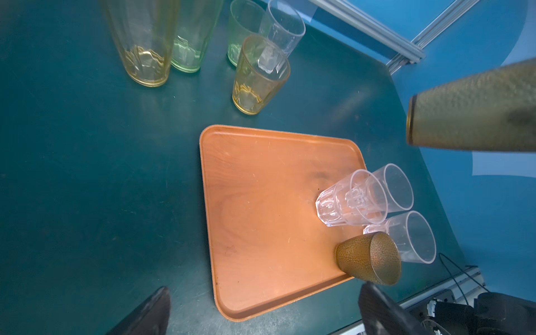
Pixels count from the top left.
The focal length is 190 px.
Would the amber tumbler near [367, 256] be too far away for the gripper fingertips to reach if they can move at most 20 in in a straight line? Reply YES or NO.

NO

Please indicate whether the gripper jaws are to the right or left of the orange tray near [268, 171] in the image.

Left

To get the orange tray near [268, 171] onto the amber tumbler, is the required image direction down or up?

Down

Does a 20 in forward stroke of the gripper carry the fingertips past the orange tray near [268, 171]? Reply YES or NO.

YES

